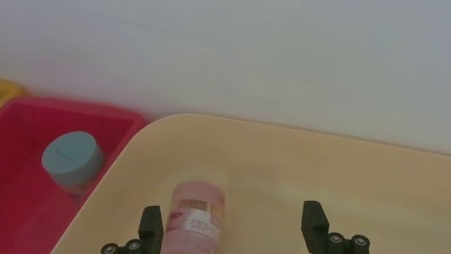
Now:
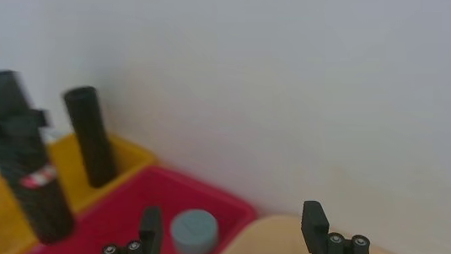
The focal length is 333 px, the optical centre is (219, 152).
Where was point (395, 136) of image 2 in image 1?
out of view
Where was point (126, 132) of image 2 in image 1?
out of view
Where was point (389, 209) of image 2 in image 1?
[276, 77]
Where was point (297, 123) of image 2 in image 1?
out of view
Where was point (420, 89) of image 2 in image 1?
out of view
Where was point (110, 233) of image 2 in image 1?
out of view
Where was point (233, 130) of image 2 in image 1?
[90, 27]
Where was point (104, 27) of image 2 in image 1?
out of view
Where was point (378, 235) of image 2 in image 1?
[272, 109]
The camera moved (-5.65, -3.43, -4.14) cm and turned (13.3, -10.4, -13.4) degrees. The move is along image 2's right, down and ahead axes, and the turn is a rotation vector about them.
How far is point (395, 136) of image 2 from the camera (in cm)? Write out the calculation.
Same point in image 1: out of view, so can't triangulate
Depth by eye ≈ 26.7 cm
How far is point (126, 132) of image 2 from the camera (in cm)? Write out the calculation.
Same point in image 1: out of view, so can't triangulate
Depth by eye ≈ 52.2 cm
